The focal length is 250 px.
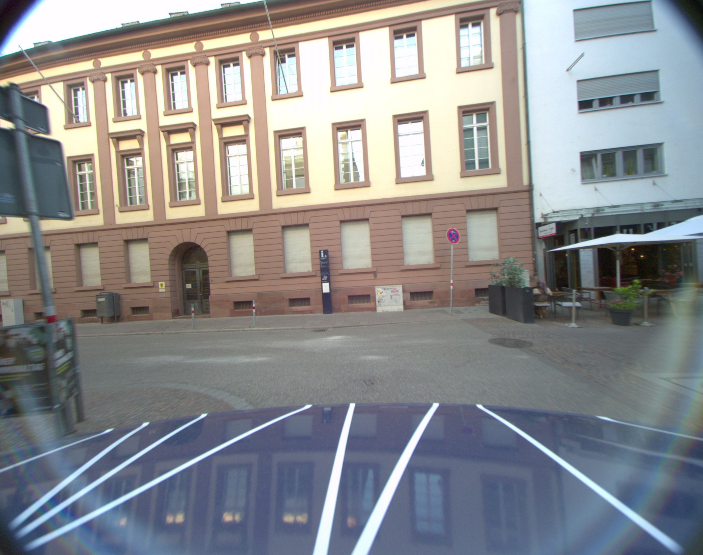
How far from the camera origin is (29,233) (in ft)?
8.57

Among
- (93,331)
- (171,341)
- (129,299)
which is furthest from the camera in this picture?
(129,299)

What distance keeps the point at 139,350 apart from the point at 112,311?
7.00m

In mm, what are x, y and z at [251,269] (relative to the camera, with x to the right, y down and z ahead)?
(-4790, -512, 11637)

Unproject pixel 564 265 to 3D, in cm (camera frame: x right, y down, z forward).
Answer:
(992, -70, 1161)

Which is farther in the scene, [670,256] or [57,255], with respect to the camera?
[57,255]

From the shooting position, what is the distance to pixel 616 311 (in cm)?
623

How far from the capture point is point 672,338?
17.7 ft

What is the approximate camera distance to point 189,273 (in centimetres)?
1250

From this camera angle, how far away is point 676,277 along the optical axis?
383 inches

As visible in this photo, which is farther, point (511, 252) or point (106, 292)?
point (106, 292)

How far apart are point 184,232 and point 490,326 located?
13333 millimetres

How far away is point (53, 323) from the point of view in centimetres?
1257

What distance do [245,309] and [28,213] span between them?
9411mm

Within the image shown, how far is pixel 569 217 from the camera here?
990cm

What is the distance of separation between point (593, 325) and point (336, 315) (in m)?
8.42

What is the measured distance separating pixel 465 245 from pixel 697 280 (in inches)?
343

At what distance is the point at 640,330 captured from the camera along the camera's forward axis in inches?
240

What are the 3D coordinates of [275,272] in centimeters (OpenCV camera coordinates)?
(-354, -37, 1128)

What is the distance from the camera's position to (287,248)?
11.4 meters

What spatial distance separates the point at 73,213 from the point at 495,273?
20.3 m

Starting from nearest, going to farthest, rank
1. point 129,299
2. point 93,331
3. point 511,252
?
point 511,252 → point 93,331 → point 129,299

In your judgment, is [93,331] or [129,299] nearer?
[93,331]
